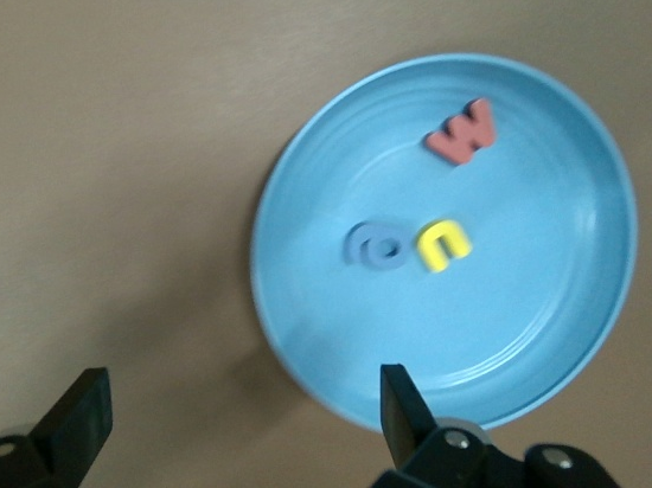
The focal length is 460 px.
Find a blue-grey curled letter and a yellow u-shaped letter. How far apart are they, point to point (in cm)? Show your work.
Blue-grey curled letter: at (377, 245), depth ~ 24.5 cm
Yellow u-shaped letter: at (432, 245), depth ~ 24.4 cm
Gap across the image ~ 2.9 cm
Depth gap = 24.5 - 24.4 = 0.1 cm
Straight-line distance = sqrt(gap across the image**2 + depth gap**2) = sqrt(2.9**2 + 0.1**2) = 2.9 cm
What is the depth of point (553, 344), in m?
0.25
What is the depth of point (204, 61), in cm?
23.4
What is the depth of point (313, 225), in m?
0.24
